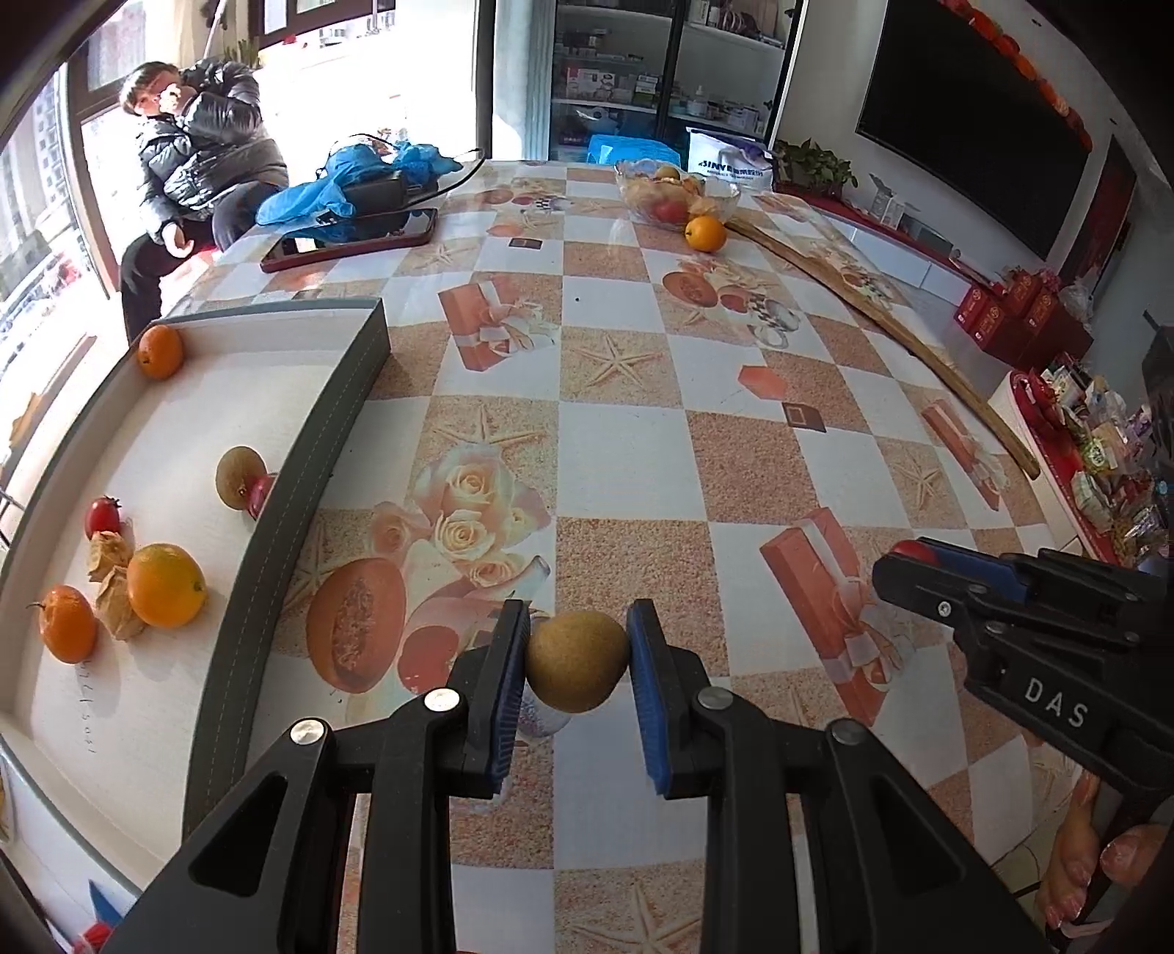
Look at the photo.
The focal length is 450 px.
1. A hand reaching in from which edge of the photo is less likely to knock the kiwi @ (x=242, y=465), left or right?
right
2. Would the left arm have the shorter reach to the phone, if arms stood at the photo's left and right edges?
yes
3. A mislabeled point sits on the kiwi although it was supposed to mark the yellow-brown round fruit @ (x=577, y=657). Is the mistake an offset to the right or left?
left
4. Sorting the yellow-brown round fruit @ (x=577, y=657) and the kiwi by pixel row counted from the top, smallest first, which ends up first in the list: the yellow-brown round fruit @ (x=577, y=657) or the kiwi?
the kiwi
5. If the kiwi is ranked as less distant from the camera than the phone, is that ranking correct or wrong?
correct
6. If you index the photo as a matrix with rows counted from the top, does the kiwi sit in an earlier row than the phone?
no
